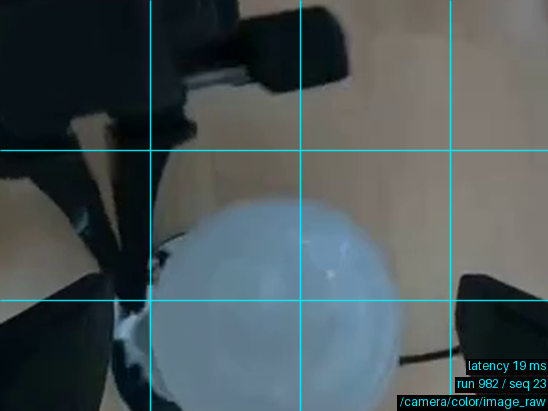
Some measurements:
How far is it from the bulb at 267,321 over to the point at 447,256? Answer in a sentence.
I'd say 17.9 centimetres.
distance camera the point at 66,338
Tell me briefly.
Maybe 8.3 centimetres.
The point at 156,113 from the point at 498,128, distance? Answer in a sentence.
They're about 19.8 centimetres apart.
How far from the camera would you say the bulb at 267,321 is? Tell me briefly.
Close to 15.2 centimetres.
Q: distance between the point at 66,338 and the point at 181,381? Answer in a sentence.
They're about 8.0 centimetres apart.
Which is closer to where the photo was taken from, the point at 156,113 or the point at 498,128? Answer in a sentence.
The closer one is the point at 156,113.
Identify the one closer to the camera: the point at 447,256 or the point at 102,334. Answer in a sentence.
The closer one is the point at 102,334.
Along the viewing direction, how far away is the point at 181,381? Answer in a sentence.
Its depth is about 15.8 centimetres.
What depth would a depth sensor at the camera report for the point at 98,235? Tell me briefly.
Roughly 22.9 centimetres.
